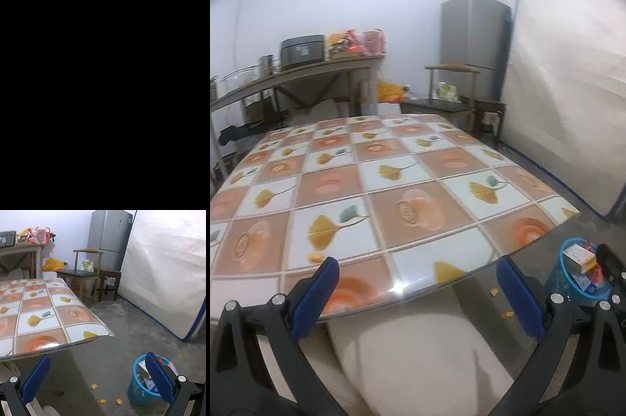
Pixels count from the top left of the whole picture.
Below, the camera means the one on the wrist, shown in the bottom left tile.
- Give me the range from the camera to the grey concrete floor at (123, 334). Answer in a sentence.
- It's 3.4 ft away.
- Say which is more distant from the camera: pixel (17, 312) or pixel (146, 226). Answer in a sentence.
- My answer is pixel (146, 226).
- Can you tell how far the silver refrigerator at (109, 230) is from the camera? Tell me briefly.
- Roughly 5.3 ft.
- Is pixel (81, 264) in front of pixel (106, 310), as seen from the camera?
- No.
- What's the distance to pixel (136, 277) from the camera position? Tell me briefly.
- 5.3 ft.
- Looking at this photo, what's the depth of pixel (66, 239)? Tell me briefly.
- Roughly 6.3 ft from the viewpoint.
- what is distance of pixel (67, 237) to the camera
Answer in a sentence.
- It's 6.3 ft away.
